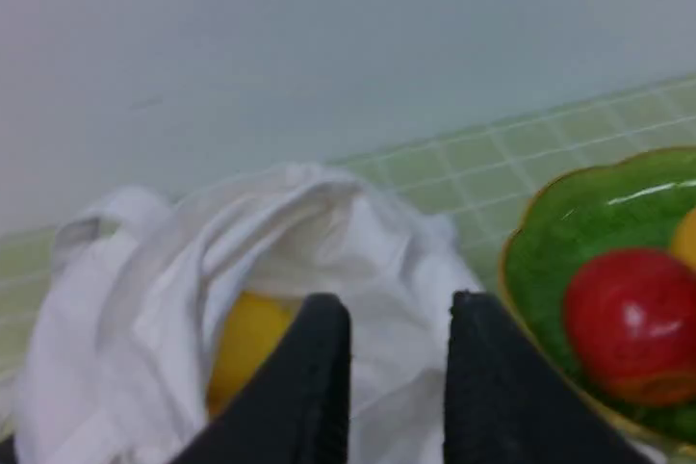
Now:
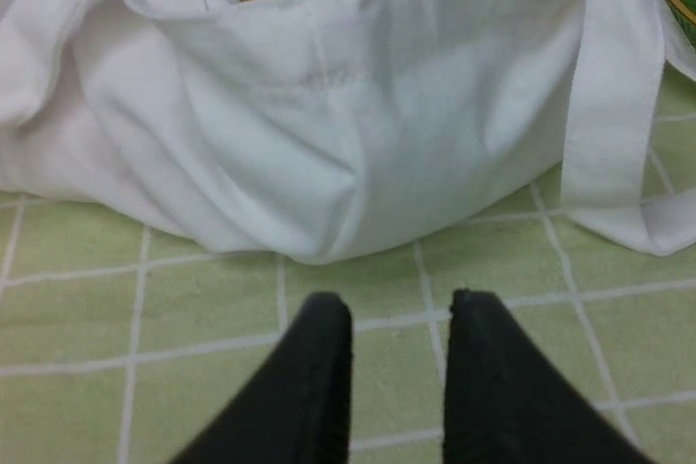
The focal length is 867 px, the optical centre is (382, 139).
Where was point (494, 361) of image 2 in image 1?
on the gripper
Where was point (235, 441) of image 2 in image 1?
on the gripper
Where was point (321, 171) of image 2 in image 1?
out of view
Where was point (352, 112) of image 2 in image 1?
out of view
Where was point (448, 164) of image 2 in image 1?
out of view
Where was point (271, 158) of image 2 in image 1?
out of view
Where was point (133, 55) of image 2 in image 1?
out of view
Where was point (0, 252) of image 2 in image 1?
out of view
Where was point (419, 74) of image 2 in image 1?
out of view
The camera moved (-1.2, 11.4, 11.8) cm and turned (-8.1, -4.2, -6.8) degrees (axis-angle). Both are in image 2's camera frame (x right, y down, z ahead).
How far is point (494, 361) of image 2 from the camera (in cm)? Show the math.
Same point in image 1: it moves with the camera, so can't triangulate
Estimated depth: about 9.4 cm
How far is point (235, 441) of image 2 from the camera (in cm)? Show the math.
Same point in image 1: it moves with the camera, so can't triangulate
Estimated depth: about 7.9 cm
